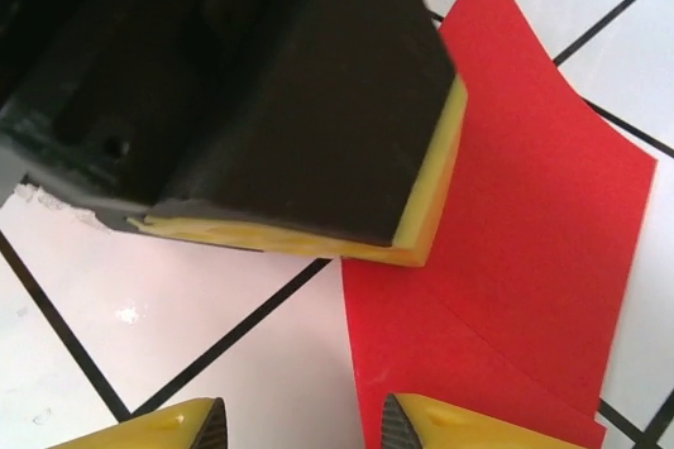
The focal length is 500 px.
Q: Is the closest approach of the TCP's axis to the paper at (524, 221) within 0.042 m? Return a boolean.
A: False
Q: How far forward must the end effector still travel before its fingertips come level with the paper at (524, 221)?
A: I'd say 0.085 m.
